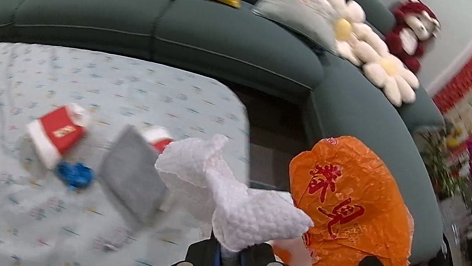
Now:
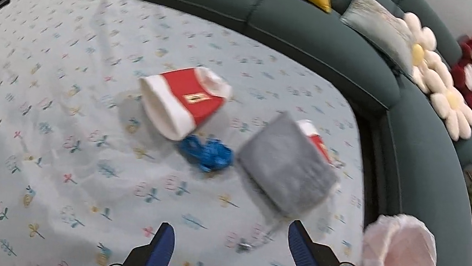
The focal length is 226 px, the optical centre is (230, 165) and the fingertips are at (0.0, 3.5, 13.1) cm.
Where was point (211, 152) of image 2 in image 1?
[74, 173]
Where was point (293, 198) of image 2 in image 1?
[139, 201]
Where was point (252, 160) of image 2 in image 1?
[107, 174]
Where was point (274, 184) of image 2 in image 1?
[125, 191]
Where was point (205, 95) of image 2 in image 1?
[71, 127]
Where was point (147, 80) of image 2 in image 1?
[28, 125]
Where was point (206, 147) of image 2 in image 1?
[71, 170]
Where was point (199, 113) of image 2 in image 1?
[62, 144]
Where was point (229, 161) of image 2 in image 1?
[89, 178]
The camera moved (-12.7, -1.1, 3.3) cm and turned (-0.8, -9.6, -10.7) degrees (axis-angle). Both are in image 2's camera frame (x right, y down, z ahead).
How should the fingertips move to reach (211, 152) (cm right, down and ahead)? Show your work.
In image 1: (74, 173)
Lens distortion: too large to triangulate
Depth ≈ 21.7 cm
Right of the camera = (x - centre x) * depth / focal length = (211 - 230) * 21.7 / 226 = -1.8 cm
Down from the camera = (y - centre y) * depth / focal length = (152 - 165) * 21.7 / 226 = -1.2 cm
From the fingertips = (right, down, depth) - fingertips = (-1.8, -1.2, 21.7) - (0.0, 3.5, 13.1) = (-1.8, -4.7, 8.6) cm
Would closing now pinch that exact spot? no
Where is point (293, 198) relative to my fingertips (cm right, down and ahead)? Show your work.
In image 1: (139, 201)
Lens distortion: too large to triangulate
Depth ≈ 21.5 cm
Right of the camera ≈ 6.3 cm
Down from the camera ≈ 3.2 cm
From the fingertips = (right, down, depth) - fingertips = (6.3, 3.2, 21.5) - (0.0, 3.5, 13.1) = (6.3, -0.3, 8.4) cm
Would closing now pinch that exact spot? no
